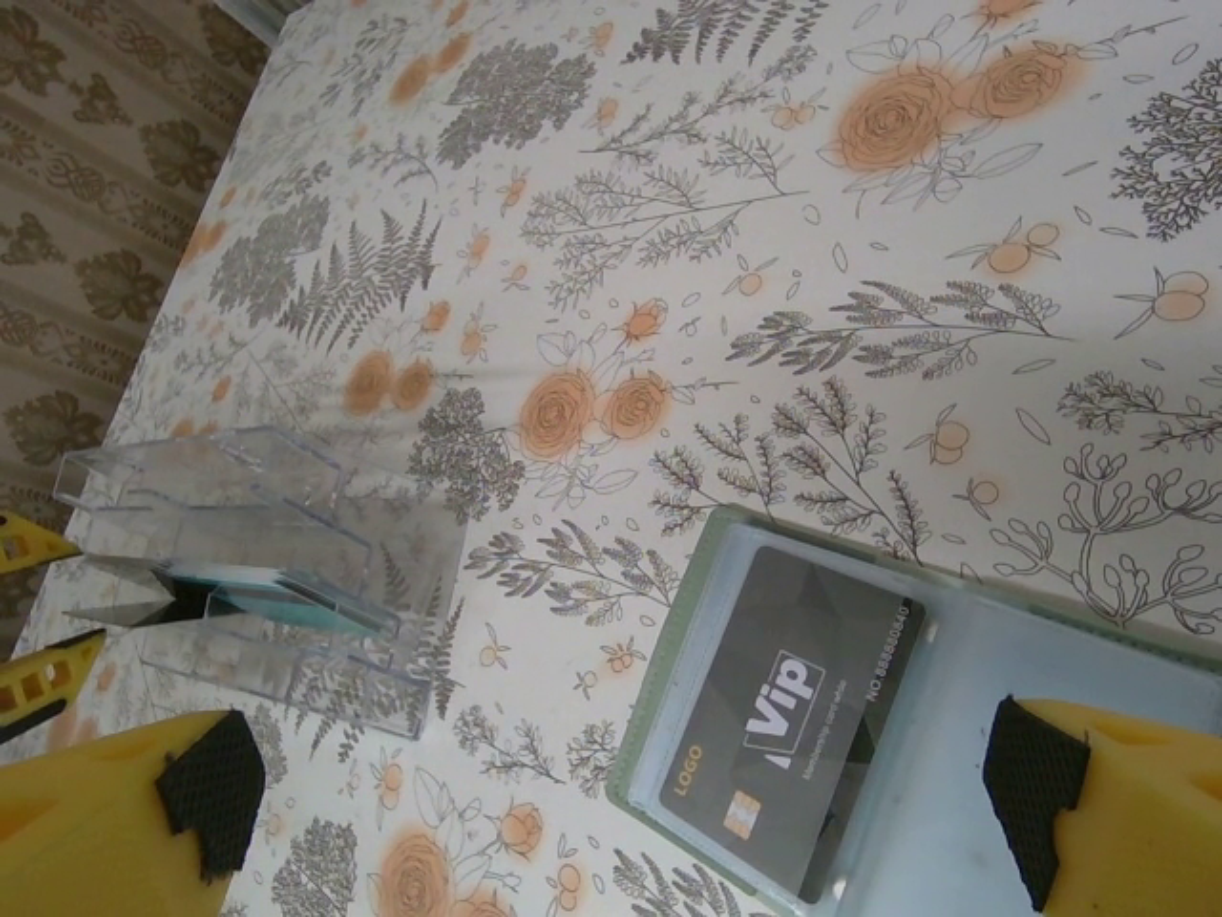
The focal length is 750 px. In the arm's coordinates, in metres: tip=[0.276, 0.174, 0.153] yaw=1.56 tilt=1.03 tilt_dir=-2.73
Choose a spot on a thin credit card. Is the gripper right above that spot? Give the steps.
Thin credit card: at (774, 755)
Spot straight below the gripper: (915, 778)
Error right in the picture ≈ -0.037 m
Error up in the picture ≈ 0.008 m
Picture right, in the arm's axes = (cos(yaw), sin(yaw)) = (cos(1.56), sin(1.56)) = (0.011, 1.000)
Picture up, in the arm's axes = (-sin(yaw), cos(yaw)) = (-1.000, 0.011)
Move = error right × picture right + error up × picture up = -0.037 × (0.011, 1.000) + 0.008 × (-1.000, 0.011) = (-0.008, -0.037) m
Goal = tip + move = (0.276, 0.174) + (-0.008, -0.037) = (0.268, 0.137) m
Length of the move = √((-0.008)² + (-0.037)²) = 0.038 m
Lined up (within 0.02 m)? 0.038 ≥ 0.02, so no
